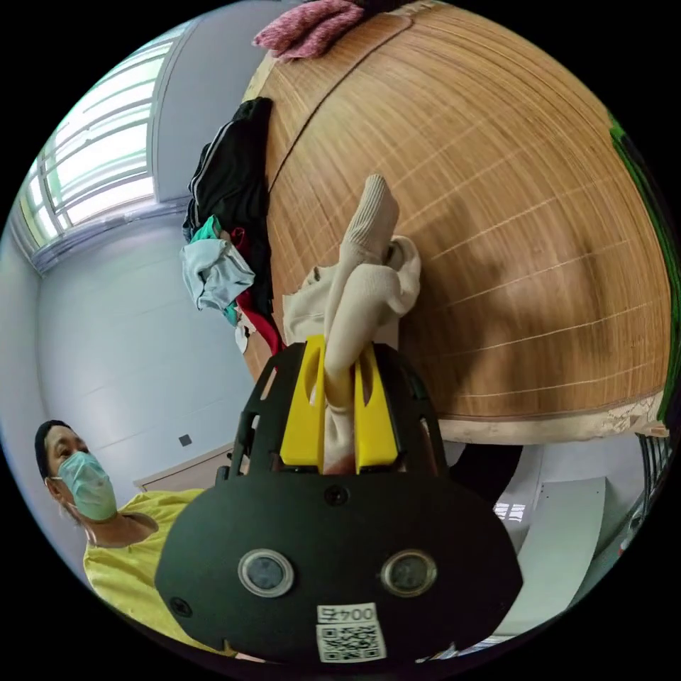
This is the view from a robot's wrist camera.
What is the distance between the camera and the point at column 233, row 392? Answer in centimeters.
approximately 211.9 cm
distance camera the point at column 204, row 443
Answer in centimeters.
approximately 184.4 cm
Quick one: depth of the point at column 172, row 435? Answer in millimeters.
approximately 1642 mm
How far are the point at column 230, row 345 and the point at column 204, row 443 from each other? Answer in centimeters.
approximately 121.5 cm
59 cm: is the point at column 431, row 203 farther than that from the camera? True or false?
false
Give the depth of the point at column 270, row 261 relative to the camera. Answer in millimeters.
approximately 753 mm
